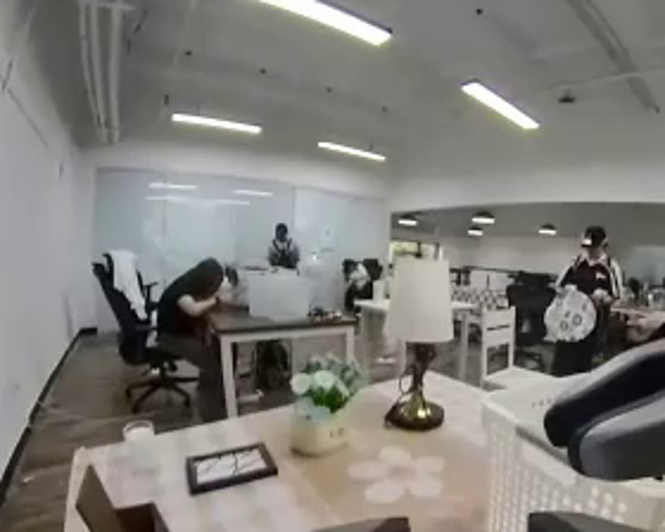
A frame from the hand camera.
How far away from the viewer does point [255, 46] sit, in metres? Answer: Roughly 4.364 metres.
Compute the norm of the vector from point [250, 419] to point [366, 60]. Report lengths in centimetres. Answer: I'd say 469.8 centimetres.
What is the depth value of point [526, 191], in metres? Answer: That's 4.755 metres.
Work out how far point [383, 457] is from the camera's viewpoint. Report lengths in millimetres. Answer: 624 millimetres from the camera.
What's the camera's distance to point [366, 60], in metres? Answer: Point [366, 60] sits about 4.445 metres away.
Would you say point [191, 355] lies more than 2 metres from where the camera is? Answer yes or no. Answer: yes
